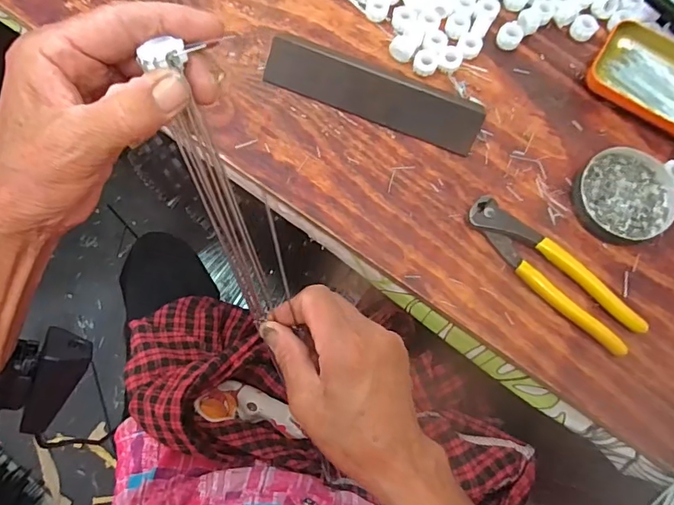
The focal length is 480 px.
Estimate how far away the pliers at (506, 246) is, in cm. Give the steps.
Opposite edges: (467, 212), (628, 351)
Actual size parallel to the image plane ≈ 17.6 cm
Size in the image = sqrt((628 - 467)^2 + (351 - 212)^2) = 213 px
Depth = focal length * actual size / size in the image = 480 * 17.6 / 213 = 39.7 cm
